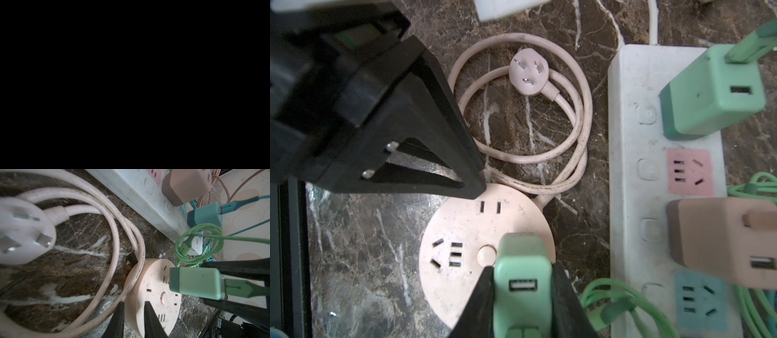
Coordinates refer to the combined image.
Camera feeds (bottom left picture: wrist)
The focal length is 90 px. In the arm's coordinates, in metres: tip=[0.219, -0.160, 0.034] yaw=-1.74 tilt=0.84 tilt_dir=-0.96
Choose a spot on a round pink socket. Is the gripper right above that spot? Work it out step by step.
Round pink socket: pixel (153, 297)
Going straight down, the gripper lands at: (130, 307)
Gap right in the image ≈ 0.031 m
Gap up in the image ≈ 0.002 m
Image right, in the arm's axes = (cos(yaw), sin(yaw)) = (cos(-1.74), sin(-1.74)) = (-0.168, -0.986)
Image up, in the arm's axes = (-sin(yaw), cos(yaw)) = (0.986, -0.168)
Move = gap right × image right + gap up × image up = 0.031 × (-0.168, -0.986) + 0.002 × (0.986, -0.168) = (-0.003, -0.031) m
Goal = tip + move = (0.219, -0.160) + (-0.003, -0.031) = (0.216, -0.191) m
Distance to move = √((-0.003)² + (-0.031)²) = 0.031 m
Lined up (within 0.02 m)? 0.031 ≥ 0.02, so no
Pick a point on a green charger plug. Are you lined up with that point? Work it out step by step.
Green charger plug: pixel (194, 282)
Going straight down, the gripper lands at: (130, 307)
Gap right in the image ≈ 0.041 m
Gap up in the image ≈ 0.024 m
Image right, in the arm's axes = (cos(yaw), sin(yaw)) = (cos(-1.74), sin(-1.74)) = (-0.168, -0.986)
Image up, in the arm's axes = (-sin(yaw), cos(yaw)) = (0.986, -0.168)
Move = gap right × image right + gap up × image up = 0.041 × (-0.168, -0.986) + 0.024 × (0.986, -0.168) = (0.017, -0.044) m
Goal = tip + move = (0.219, -0.160) + (0.017, -0.044) = (0.236, -0.204) m
Distance to move = √(0.017² + (-0.044)²) = 0.047 m
Lined up (within 0.02 m)? 0.047 ≥ 0.02, so no
